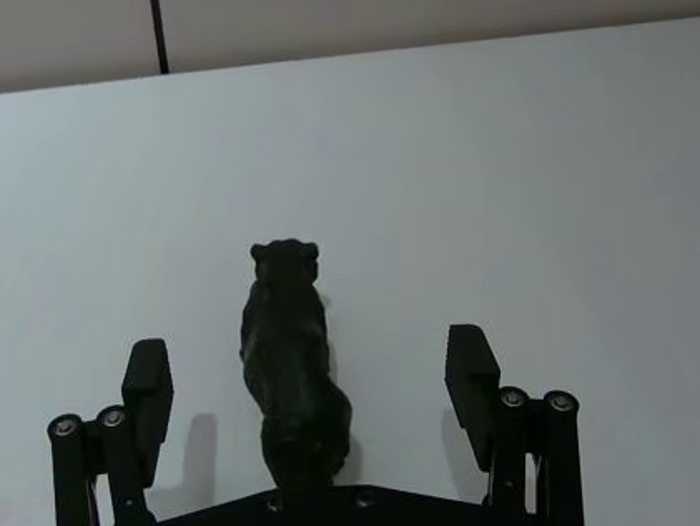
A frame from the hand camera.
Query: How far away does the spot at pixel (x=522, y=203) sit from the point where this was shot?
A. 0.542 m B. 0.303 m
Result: B
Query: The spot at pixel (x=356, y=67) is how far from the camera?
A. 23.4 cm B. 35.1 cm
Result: B
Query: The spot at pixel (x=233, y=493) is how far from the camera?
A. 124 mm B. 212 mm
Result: B
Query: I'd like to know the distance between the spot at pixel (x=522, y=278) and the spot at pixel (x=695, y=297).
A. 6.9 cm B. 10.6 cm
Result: A
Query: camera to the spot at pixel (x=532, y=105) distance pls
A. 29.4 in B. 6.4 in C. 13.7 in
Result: C
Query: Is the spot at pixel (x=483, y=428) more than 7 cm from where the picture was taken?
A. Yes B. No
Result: A
